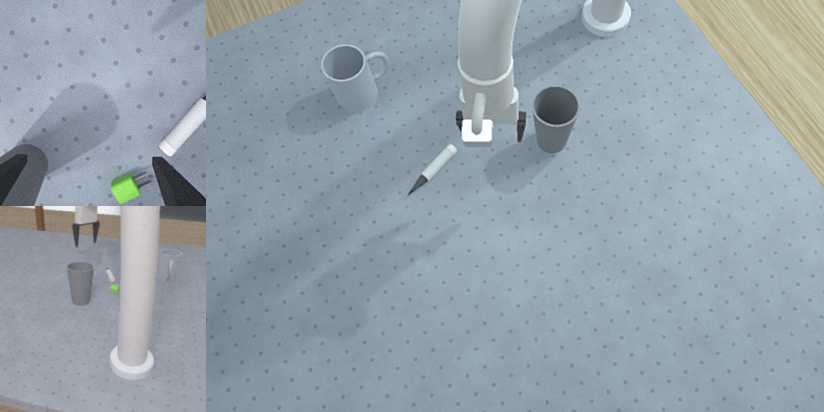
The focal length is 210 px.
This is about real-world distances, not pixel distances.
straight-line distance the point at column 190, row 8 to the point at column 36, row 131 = 22.5cm
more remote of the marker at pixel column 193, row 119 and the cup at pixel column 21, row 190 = The marker
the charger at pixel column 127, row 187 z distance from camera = 25.2cm
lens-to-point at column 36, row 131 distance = 26.0cm
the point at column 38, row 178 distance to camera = 22.5cm
